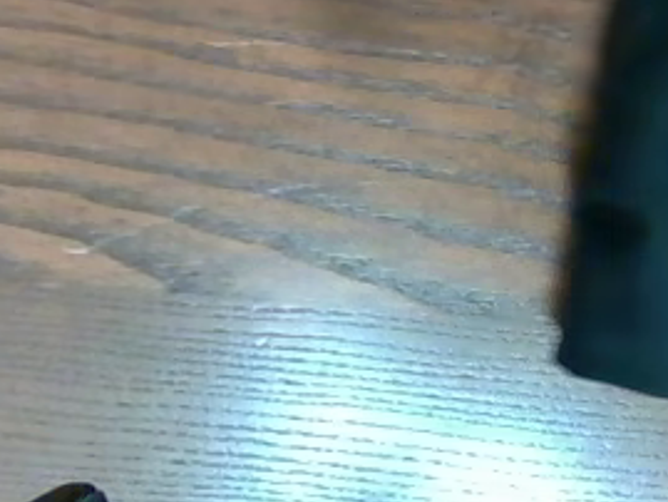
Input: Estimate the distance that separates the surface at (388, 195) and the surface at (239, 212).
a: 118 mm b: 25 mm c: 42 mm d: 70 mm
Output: c
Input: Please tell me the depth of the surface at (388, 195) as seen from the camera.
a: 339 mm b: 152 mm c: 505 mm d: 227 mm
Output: d
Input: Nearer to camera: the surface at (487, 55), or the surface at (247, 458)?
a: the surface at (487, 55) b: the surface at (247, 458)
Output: a
